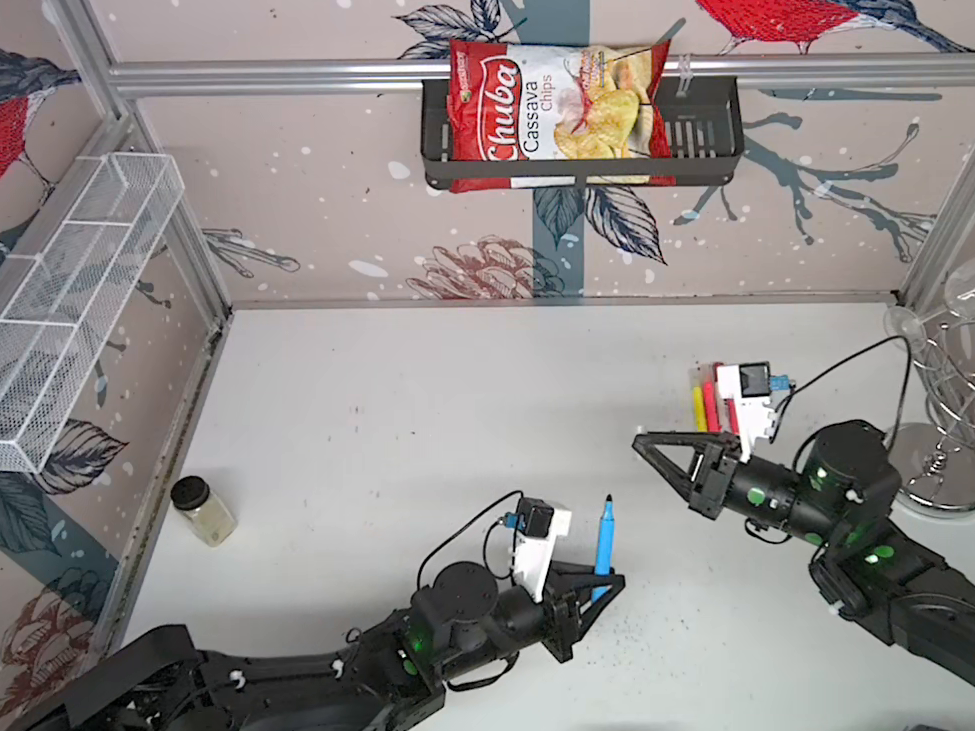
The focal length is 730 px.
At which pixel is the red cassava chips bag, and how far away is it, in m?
(520, 115), 0.899 m
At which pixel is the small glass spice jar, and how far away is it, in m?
(196, 501), 0.881 m
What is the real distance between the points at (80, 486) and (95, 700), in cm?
54.7
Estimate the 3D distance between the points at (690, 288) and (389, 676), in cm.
84.7
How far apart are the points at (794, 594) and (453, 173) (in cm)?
68.5
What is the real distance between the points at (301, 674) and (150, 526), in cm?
60.9
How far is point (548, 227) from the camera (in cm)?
117.6
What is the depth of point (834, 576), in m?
0.610
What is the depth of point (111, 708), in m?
0.450
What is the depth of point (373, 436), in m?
1.068
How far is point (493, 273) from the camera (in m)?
1.237
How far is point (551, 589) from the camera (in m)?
0.692
